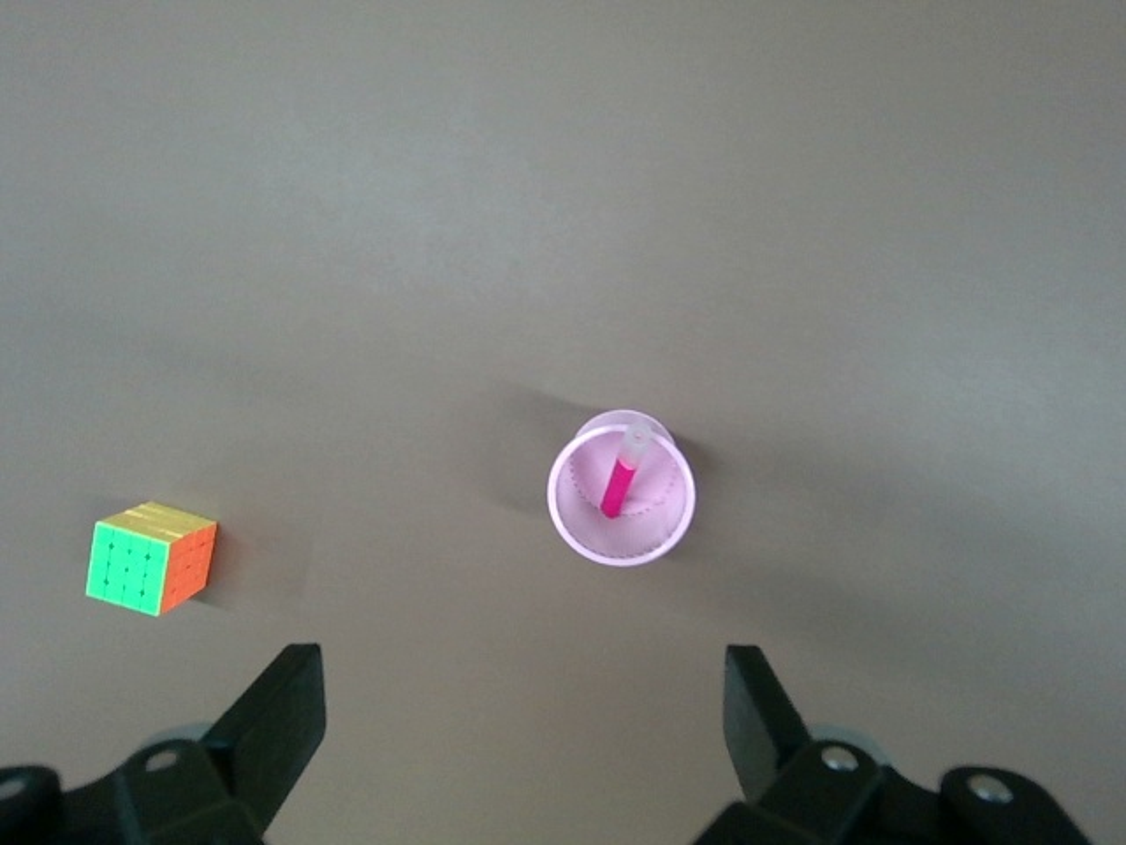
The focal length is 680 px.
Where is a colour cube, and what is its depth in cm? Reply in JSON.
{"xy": [155, 557], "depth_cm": 49.7}
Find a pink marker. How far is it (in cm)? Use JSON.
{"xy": [618, 483], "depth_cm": 45.2}
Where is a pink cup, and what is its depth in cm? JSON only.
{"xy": [569, 511], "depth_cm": 45.9}
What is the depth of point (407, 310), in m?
0.51
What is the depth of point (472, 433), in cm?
52.2
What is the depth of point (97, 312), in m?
0.54
